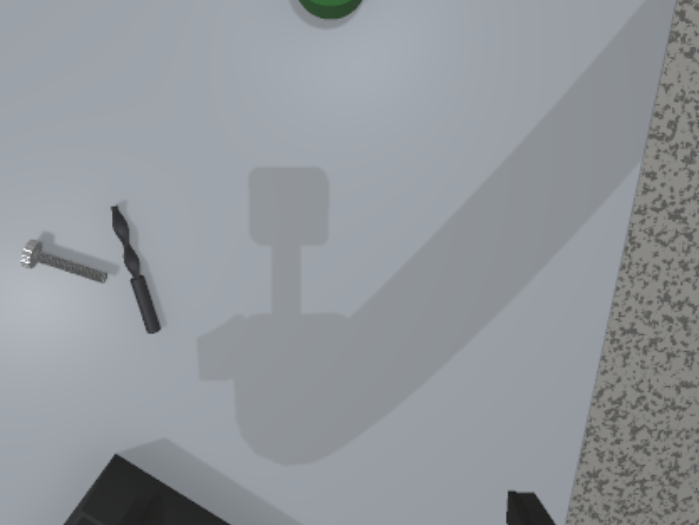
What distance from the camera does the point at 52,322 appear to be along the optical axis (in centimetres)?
45.6

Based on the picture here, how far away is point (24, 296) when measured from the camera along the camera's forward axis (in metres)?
0.451

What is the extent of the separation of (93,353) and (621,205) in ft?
1.243

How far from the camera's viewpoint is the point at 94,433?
18.77 inches

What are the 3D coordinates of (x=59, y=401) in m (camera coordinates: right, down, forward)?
(-0.210, 0.101, 0.470)

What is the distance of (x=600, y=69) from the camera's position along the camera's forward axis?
42.6 cm

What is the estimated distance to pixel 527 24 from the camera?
0.418 m

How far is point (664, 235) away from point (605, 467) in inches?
18.78

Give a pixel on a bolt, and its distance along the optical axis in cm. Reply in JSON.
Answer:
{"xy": [57, 262], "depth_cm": 43.3}

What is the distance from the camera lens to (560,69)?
425mm

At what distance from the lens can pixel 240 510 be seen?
1.626 ft

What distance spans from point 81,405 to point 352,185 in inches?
9.92

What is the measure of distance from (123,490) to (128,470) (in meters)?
0.023

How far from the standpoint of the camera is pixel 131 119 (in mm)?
425

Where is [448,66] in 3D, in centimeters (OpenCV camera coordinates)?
(6.3, -12.5, 42.2)
